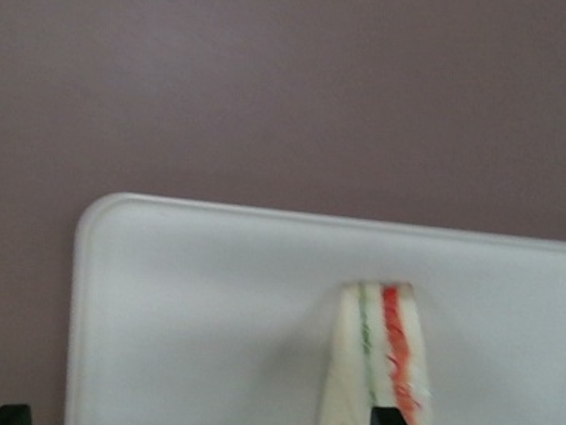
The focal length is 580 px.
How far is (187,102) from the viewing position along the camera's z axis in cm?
37.5

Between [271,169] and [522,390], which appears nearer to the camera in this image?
[271,169]

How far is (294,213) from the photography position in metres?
0.388

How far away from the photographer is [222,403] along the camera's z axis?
1.321 feet

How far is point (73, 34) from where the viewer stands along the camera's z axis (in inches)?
14.34

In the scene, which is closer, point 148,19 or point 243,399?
point 148,19

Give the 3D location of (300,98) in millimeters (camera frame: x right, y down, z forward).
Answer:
(11, -74, 380)

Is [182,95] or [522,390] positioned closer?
[182,95]

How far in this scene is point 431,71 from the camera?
1.256 feet

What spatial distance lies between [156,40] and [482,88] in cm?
21.4

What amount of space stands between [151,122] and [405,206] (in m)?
0.178

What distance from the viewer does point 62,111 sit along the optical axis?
0.370 metres

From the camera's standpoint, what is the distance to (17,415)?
5.27 inches

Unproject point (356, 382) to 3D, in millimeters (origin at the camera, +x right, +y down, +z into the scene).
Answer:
(48, 113, 381)

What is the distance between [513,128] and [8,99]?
33.3cm

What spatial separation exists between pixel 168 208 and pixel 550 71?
0.266m

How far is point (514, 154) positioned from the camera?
1.291 ft
